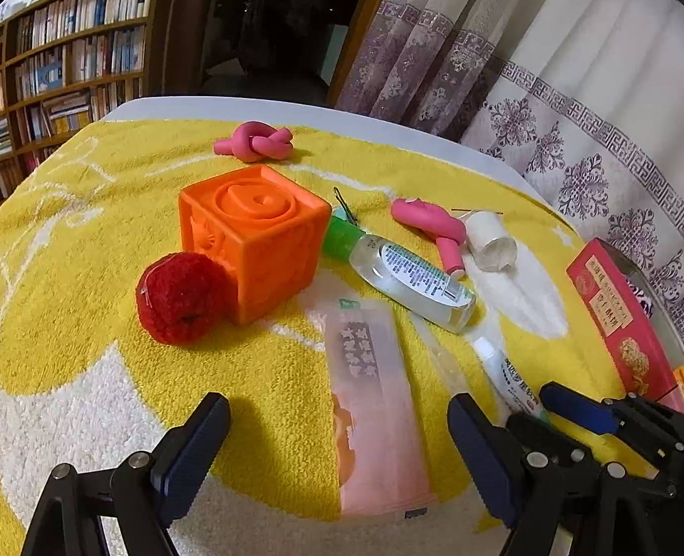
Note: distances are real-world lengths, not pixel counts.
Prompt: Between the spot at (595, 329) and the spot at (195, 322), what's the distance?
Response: Roughly 36 cm

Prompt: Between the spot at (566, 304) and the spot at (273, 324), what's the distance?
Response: Roughly 28 cm

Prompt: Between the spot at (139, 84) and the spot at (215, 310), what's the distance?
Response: Roughly 142 cm

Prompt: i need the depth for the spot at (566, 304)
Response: Roughly 25 cm

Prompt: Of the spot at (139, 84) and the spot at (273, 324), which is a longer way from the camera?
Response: The spot at (139, 84)

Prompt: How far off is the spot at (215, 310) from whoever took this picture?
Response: Roughly 12 cm

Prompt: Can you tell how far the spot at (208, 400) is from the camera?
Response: Roughly 10 cm

